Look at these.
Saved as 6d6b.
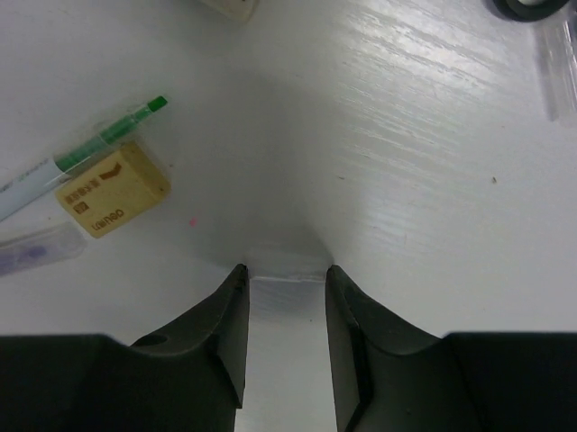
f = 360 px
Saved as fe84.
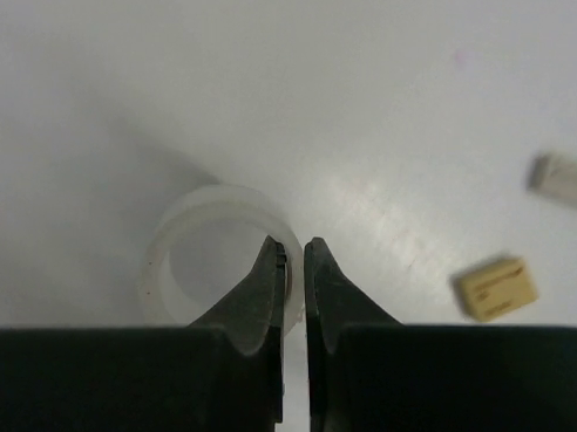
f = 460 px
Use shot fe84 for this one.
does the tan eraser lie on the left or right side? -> Right
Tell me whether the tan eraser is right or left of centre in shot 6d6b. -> Left
